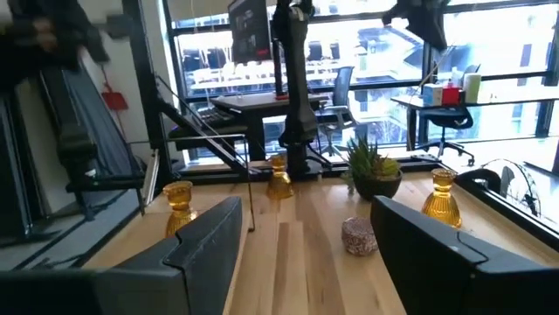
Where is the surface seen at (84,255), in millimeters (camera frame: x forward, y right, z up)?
(481, -346, -169)

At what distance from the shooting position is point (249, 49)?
1.436 meters

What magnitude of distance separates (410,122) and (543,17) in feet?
7.370

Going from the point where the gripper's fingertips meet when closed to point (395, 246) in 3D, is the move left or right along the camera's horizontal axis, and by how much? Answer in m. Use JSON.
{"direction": "right", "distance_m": 0.024}

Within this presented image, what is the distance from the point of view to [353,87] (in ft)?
11.643

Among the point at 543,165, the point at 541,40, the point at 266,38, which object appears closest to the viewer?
the point at 266,38

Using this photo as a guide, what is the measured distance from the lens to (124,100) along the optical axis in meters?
3.174

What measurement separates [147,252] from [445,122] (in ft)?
11.929

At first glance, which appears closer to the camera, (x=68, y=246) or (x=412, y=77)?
(x=68, y=246)

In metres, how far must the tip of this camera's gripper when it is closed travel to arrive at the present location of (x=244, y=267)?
0.355

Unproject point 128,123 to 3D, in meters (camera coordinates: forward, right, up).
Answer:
(3.240, -1.803, 0.392)

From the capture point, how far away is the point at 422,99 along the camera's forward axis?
2471mm

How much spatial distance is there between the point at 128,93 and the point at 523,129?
4.735 metres

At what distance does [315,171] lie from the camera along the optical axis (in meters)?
0.753

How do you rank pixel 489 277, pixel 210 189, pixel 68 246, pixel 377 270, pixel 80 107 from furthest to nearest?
1. pixel 80 107
2. pixel 68 246
3. pixel 210 189
4. pixel 377 270
5. pixel 489 277

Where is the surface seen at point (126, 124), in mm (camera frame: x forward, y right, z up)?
(3242, -1835, 382)

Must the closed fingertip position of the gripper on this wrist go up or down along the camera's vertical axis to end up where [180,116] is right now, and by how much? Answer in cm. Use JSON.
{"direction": "up", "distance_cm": 12.6}

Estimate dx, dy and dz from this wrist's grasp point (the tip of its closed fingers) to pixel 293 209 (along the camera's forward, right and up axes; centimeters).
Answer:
(48.6, 0.8, -9.0)

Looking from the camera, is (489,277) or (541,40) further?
(541,40)

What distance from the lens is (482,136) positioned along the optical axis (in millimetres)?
3516

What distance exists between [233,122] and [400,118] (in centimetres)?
287.8

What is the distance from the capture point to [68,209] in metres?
2.803

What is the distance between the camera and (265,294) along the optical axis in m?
0.370

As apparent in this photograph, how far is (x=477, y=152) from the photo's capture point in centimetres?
336.9

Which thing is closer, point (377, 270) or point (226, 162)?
point (377, 270)

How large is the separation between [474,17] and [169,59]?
11.949 feet

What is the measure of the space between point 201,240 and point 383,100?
3.760 m
